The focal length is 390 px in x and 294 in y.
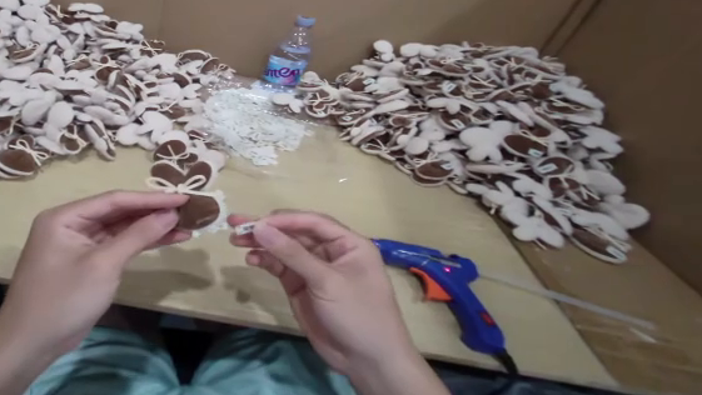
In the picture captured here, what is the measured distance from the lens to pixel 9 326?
0.183m

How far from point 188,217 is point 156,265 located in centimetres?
15.5

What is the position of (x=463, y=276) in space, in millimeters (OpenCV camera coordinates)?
(94, 90, 493)

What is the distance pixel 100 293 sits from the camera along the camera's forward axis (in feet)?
0.675

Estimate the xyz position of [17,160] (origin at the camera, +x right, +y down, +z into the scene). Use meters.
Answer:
(-0.339, -0.033, 0.339)

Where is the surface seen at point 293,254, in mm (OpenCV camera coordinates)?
(-37, 47, 278)

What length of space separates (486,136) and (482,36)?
0.342 meters

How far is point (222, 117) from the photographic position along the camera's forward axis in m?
0.575

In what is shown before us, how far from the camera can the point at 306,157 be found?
59.1 cm

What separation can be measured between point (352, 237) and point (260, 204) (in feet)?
0.649

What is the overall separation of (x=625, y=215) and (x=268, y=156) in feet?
1.489

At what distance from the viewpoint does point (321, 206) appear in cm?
52.8

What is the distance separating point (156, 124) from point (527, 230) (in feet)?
1.576

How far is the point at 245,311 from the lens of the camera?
1.236 ft

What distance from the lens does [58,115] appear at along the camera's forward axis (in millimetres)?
373

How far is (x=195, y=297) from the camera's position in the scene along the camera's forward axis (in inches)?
14.26

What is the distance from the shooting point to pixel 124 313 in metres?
0.518
